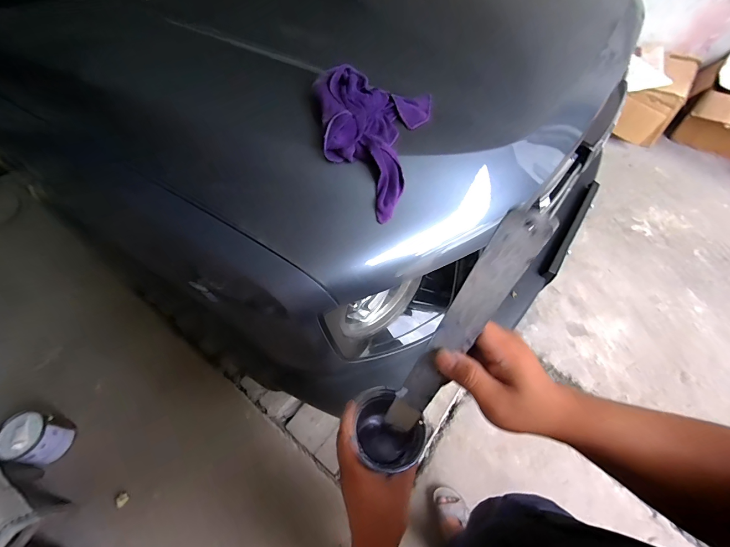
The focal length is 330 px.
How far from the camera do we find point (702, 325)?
1432mm

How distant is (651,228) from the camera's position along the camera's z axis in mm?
1762

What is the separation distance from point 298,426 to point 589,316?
1.35m

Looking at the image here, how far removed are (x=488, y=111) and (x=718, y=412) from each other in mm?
1538

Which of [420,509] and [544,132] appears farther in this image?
[544,132]

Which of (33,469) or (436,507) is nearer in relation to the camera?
(436,507)

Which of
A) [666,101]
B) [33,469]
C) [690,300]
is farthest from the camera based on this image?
[666,101]

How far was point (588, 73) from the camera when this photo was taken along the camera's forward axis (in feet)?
3.67

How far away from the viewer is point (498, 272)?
23.3 cm

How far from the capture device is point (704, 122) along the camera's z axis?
195.2 centimetres

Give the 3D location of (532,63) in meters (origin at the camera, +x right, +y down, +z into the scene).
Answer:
(0.658, -0.823, 1.296)

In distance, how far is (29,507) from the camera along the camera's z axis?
3.300ft

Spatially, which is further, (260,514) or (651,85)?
(651,85)

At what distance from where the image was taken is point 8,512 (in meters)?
1.00

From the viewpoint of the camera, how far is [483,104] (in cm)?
158.3

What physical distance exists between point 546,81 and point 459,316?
142.5 cm

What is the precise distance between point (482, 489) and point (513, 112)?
1535 millimetres

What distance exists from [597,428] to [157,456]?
1534 mm

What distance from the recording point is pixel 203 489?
1219 mm

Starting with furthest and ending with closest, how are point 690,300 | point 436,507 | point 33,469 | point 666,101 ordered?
point 666,101 → point 690,300 → point 33,469 → point 436,507

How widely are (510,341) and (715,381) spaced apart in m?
1.71

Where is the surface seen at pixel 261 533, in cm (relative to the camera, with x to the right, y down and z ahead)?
(-35.5, 88.9, 112.9)

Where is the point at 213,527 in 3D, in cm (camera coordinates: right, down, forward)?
(-53.0, 88.9, 115.5)
